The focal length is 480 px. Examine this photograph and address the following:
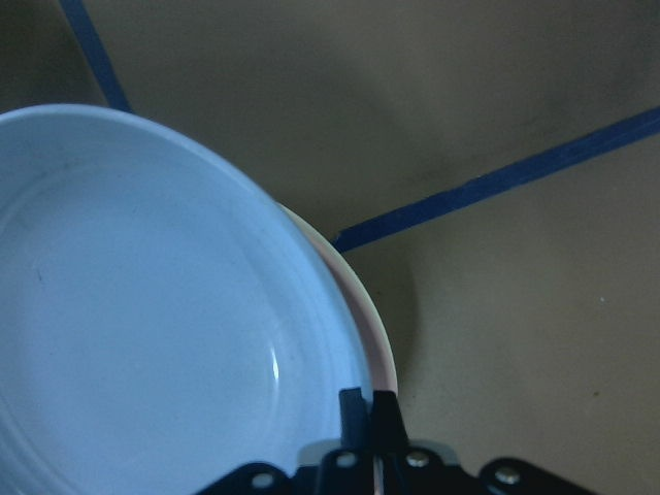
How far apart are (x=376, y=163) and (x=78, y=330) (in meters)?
0.14

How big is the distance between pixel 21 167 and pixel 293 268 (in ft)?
0.33

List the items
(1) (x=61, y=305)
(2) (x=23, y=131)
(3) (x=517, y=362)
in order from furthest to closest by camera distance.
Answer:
(3) (x=517, y=362), (1) (x=61, y=305), (2) (x=23, y=131)

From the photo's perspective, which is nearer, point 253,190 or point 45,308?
point 253,190

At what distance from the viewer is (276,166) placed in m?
0.21

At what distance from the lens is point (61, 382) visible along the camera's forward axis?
0.20m

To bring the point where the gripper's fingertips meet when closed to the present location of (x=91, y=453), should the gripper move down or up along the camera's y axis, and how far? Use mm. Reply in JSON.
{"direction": "down", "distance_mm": 28}

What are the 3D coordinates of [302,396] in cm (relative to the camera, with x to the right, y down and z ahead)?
(-1.1, 5.4, 17.6)

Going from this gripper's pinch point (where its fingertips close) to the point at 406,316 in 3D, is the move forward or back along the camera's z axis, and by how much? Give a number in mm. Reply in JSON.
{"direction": "forward", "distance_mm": 61}

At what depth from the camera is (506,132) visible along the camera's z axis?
0.20 meters

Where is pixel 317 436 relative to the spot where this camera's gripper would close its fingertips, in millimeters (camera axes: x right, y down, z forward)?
(-17, 11, 15)

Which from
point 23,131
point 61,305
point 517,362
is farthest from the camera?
point 517,362

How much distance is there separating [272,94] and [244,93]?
0.041 ft

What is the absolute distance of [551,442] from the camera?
22.7 centimetres

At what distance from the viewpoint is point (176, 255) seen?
0.595ft

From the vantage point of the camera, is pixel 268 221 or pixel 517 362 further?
pixel 517 362

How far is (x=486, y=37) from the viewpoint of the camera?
0.19 metres

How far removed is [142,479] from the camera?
0.20 m

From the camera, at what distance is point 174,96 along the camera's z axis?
0.21 meters

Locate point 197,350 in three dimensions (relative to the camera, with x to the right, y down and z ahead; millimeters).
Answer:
(-52, 39, 186)

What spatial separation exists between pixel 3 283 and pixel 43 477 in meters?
0.09

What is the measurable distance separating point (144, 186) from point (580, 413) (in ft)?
0.70

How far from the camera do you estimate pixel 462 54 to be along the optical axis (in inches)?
7.51

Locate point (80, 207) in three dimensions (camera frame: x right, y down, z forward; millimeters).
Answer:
(-93, -15, 178)

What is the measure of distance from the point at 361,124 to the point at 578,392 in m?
0.16

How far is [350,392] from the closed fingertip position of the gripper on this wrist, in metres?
0.01

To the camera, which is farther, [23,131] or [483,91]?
[483,91]
